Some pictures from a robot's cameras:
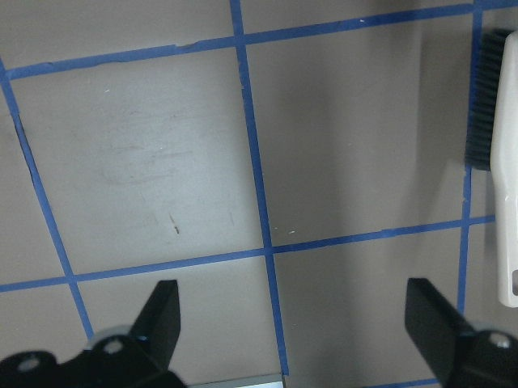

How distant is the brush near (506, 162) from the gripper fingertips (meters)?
About 0.319 meters.
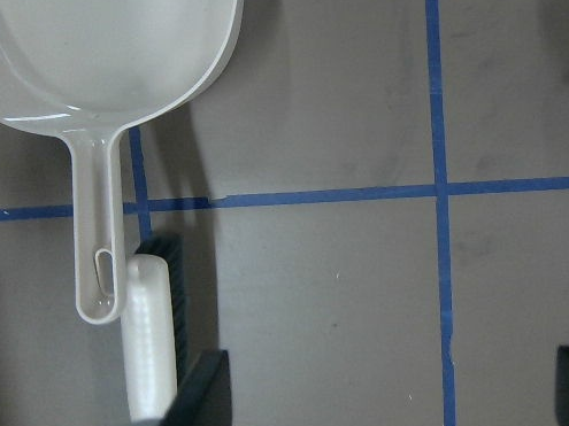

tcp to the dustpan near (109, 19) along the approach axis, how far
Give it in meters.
About 0.271 meters.
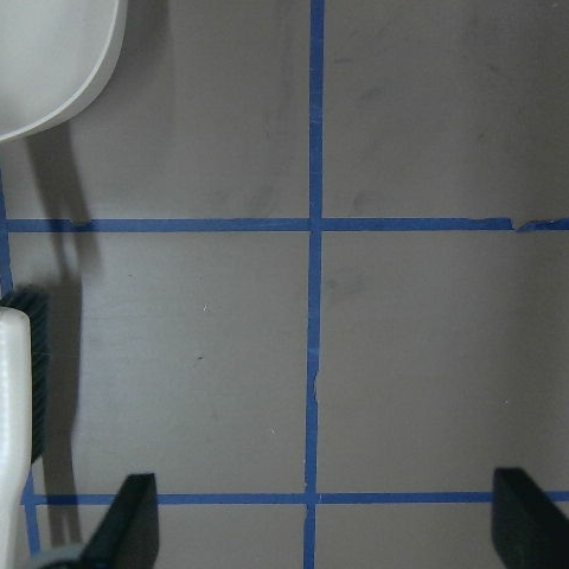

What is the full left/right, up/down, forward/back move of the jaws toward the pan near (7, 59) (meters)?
0.212 meters to the left, 0.195 meters up, 0.254 meters forward.
